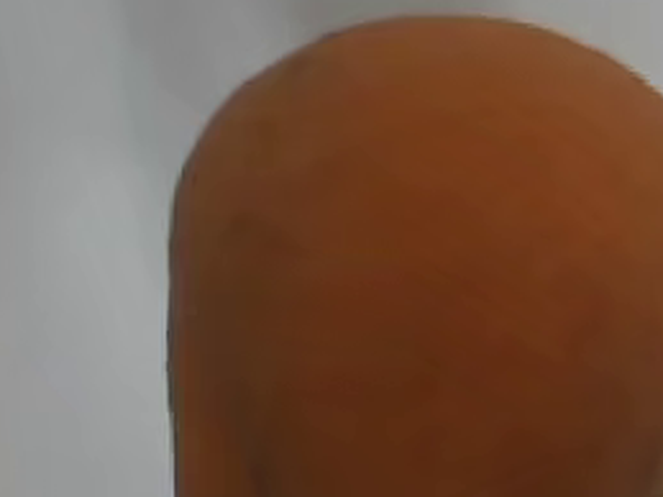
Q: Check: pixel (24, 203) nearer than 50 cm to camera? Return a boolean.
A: True
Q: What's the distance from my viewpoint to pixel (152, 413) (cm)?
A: Its depth is about 21.9 cm.
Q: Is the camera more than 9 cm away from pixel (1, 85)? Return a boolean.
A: True
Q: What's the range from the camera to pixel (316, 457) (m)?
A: Approximately 0.095 m.
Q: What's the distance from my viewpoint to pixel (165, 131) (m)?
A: Maybe 0.200 m.
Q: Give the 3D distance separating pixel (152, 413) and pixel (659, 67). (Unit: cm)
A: About 9.9 cm.
